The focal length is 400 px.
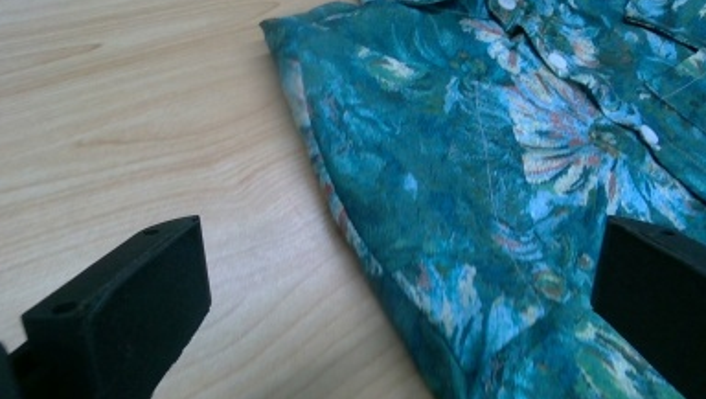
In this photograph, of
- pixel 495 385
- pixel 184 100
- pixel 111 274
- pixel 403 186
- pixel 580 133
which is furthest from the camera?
pixel 580 133

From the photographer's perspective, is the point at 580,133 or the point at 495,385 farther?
the point at 580,133

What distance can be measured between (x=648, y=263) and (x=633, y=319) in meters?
0.012

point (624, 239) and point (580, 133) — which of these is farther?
point (580, 133)

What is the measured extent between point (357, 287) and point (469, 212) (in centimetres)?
5.6

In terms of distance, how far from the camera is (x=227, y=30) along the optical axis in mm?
223

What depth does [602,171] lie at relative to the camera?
198 millimetres

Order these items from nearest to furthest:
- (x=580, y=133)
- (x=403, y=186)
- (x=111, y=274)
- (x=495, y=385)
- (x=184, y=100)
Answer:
(x=111, y=274)
(x=495, y=385)
(x=403, y=186)
(x=184, y=100)
(x=580, y=133)

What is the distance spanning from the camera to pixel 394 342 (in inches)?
5.88

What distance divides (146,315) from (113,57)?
0.600 feet

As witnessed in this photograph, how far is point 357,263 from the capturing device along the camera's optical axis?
6.44 inches

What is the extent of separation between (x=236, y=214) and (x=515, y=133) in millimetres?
147

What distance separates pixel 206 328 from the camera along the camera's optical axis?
0.468 feet

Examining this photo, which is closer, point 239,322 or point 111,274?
point 111,274

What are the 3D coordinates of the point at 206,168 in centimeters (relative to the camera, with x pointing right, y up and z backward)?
(-6.4, 1.4, -17.6)

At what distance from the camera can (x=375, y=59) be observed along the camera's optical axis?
0.204m

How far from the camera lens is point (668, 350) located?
0.066m

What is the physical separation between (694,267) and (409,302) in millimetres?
87

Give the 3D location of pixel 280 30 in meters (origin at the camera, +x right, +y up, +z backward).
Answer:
(-0.034, 0.080, -0.192)

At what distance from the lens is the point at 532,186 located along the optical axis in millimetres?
187

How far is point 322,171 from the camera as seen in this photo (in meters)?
0.167

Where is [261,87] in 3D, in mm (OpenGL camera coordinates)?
(-46, 57, -205)
